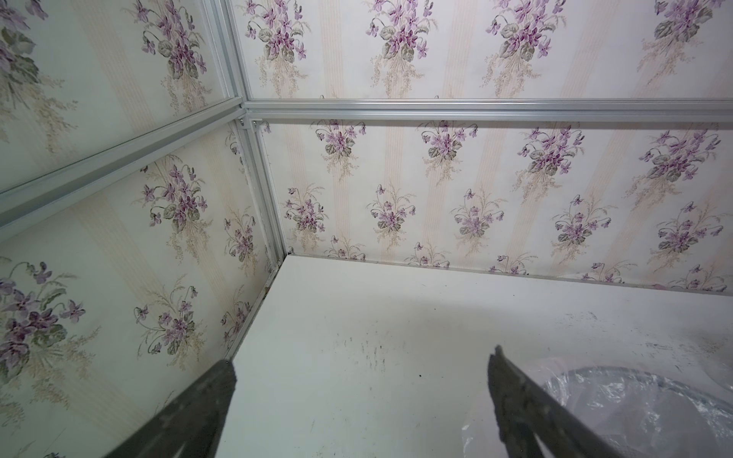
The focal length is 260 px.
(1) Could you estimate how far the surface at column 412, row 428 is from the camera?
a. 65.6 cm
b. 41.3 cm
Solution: b
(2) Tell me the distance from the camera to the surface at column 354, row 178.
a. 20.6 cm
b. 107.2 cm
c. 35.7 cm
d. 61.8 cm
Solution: d
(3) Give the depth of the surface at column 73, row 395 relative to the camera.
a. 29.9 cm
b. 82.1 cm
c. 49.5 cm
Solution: a
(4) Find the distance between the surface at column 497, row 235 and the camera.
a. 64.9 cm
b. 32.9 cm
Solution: a
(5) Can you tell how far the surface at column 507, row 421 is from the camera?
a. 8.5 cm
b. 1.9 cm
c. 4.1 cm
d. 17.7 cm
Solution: a
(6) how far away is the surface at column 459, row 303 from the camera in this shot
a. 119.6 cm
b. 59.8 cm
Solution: b
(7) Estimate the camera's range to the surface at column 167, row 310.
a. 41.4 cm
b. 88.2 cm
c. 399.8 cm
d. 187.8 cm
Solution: a
